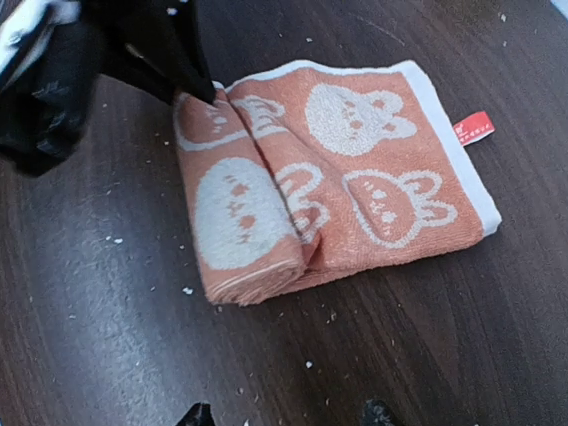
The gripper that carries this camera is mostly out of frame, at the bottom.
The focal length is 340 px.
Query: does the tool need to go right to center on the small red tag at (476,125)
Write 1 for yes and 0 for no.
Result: 1
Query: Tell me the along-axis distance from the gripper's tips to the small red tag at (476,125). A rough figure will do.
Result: 0.14 meters
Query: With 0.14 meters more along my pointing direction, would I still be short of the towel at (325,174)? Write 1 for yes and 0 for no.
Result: 0
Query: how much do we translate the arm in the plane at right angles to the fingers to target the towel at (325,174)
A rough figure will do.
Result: Right 0.02 meters, up 0.05 meters
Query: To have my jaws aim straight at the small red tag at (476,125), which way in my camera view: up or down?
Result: Up
